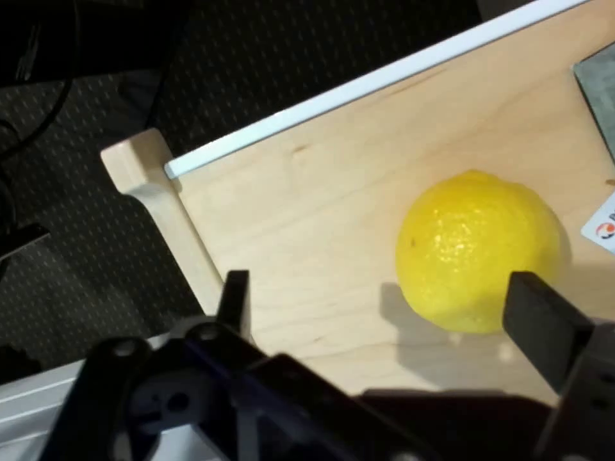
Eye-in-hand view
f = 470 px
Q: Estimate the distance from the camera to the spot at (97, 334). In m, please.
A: Roughly 1.23 meters.
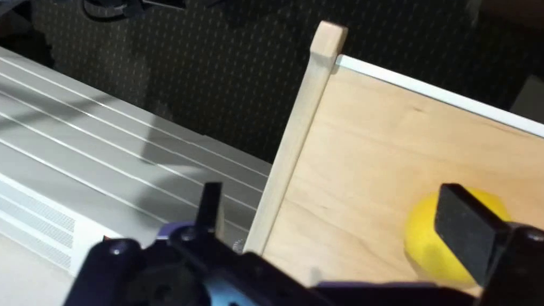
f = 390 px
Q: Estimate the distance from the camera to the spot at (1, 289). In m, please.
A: Roughly 0.56 meters.
